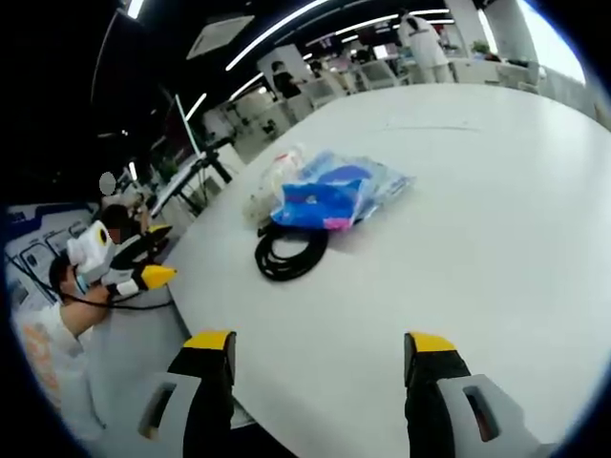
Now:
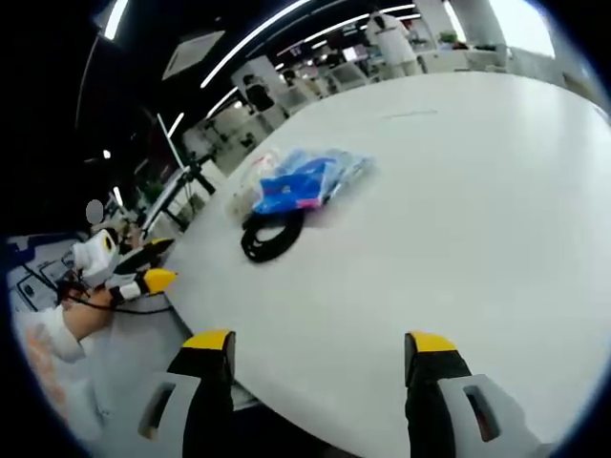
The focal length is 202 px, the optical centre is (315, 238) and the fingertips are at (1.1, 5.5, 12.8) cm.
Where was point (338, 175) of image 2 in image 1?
[372, 193]
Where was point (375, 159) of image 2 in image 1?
[415, 180]
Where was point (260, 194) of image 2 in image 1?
[281, 200]
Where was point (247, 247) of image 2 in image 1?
[262, 260]
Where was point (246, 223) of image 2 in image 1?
[263, 230]
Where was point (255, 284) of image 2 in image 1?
[266, 298]
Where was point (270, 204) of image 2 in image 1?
[292, 214]
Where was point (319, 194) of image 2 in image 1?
[351, 216]
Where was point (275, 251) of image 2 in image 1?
[293, 272]
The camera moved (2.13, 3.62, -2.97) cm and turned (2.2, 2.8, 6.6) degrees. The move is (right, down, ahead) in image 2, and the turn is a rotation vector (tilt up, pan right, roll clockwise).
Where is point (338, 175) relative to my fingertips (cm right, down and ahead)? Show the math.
Match in image 1: (372, 193)
Lens distortion: small
With the camera's turn undone = (372, 193) rotated by (-2.2, -2.8, -6.6) degrees = (356, 196)
Shift in y = 196 - 175 = 21 px
Pixels from centre = 196 - 238 = -42 px
Depth = (focal length * move down - pixels from centre * move ahead) / shift = (202 * 3.62 - (-42) * (-2.97)) / 21 = (731.24 - 124.74) / 21 = 606.5 / 21 = 28.9 cm
Right of the camera ≈ 3.3 cm
Down from the camera ≈ -9.4 cm
From the fingertips = (right, down, depth) - fingertips = (3.3, -9.4, 28.9) - (1.1, 5.5, 12.8) = (2.2, -14.9, 16.1) cm
If I closed now, would that point be between the fingertips? no
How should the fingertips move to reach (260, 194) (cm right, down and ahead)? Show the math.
Match in image 1: (281, 200)
Lens distortion: too large to triangulate
Depth by eye ≈ 32.4 cm
Right of the camera ≈ -9.3 cm
Down from the camera ≈ -7.4 cm
From the fingertips = (right, down, depth) - fingertips = (-9.3, -7.4, 32.4) - (1.1, 5.5, 12.8) = (-10.4, -12.9, 19.6) cm
If I closed now, would that point be between the fingertips? no
